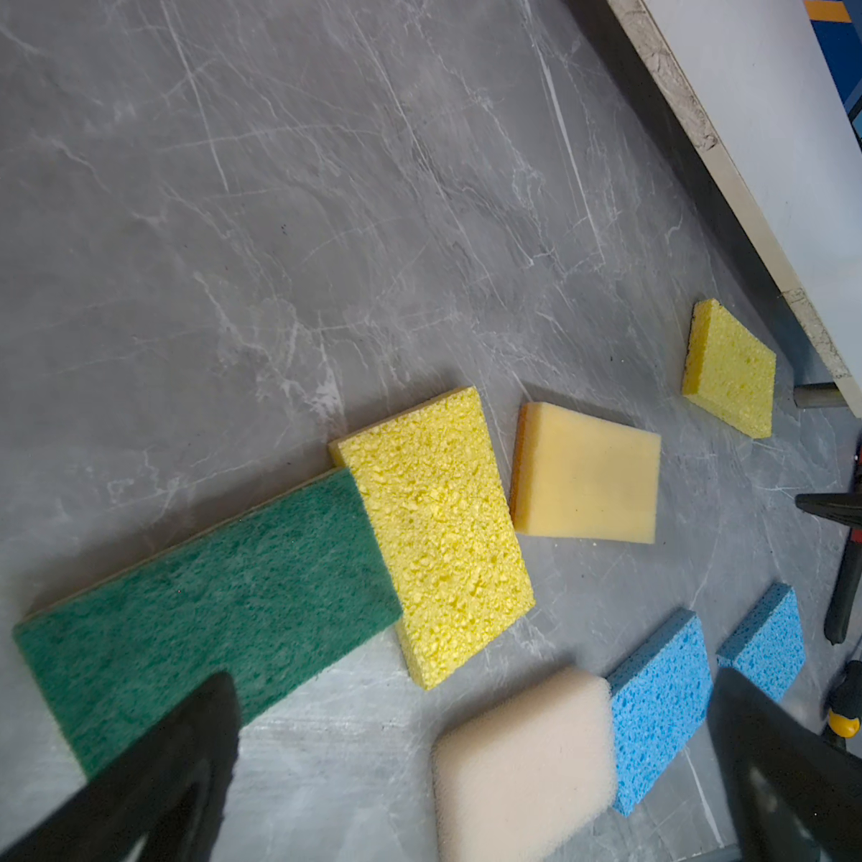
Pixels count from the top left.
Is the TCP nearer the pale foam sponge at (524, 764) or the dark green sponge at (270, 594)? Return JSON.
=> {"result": "dark green sponge"}
